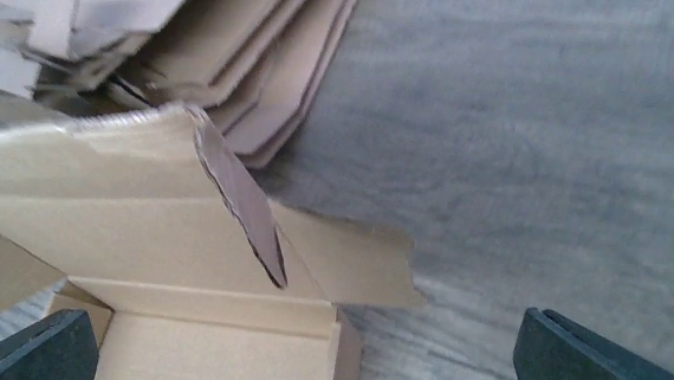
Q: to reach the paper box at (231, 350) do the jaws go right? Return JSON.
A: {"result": false}
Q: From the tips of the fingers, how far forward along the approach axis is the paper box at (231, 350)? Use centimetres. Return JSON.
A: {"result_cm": 13.2}
